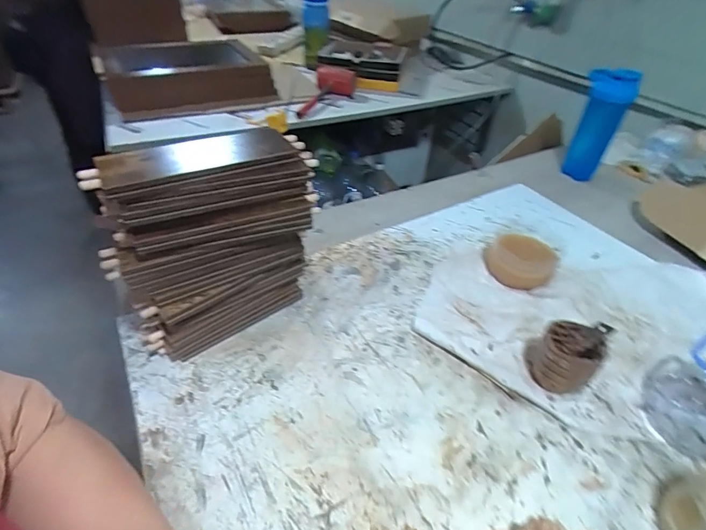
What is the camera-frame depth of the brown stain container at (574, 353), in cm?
47.9
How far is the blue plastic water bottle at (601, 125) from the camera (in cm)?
84.1
